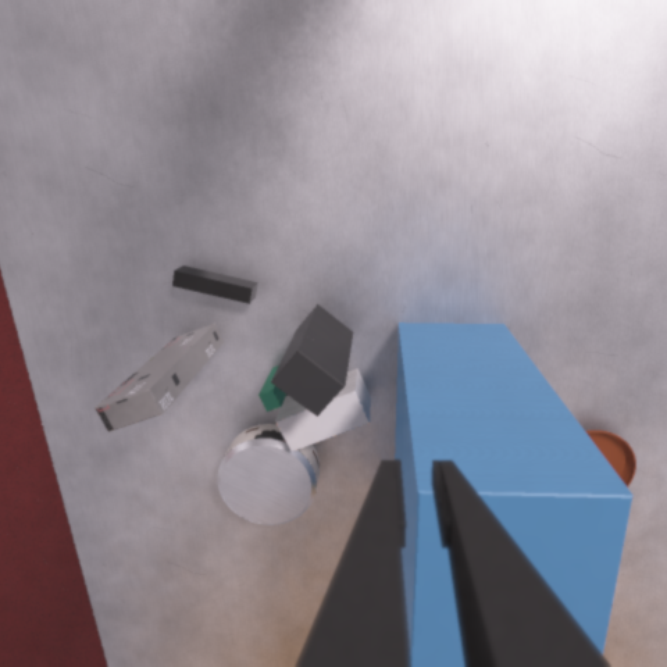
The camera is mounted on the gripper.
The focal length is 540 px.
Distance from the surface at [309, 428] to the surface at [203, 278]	142 mm
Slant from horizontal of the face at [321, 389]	0°
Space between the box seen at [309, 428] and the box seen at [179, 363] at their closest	70 mm
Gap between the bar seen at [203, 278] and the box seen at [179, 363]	29 mm
